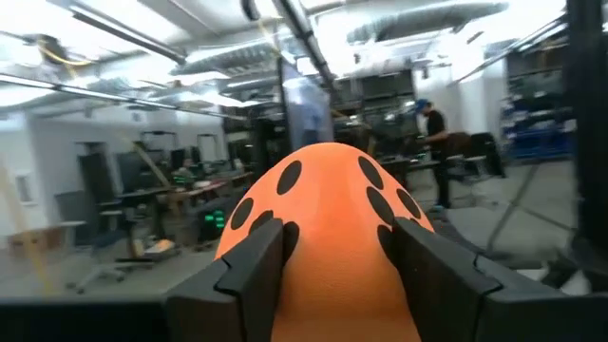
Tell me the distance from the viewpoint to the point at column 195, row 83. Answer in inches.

198.7in

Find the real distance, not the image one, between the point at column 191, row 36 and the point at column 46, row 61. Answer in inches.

73.5in

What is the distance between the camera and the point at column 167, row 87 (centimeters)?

500.7cm

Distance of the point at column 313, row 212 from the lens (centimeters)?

10.5cm

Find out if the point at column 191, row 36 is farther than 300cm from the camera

yes

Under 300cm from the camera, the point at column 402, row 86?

no

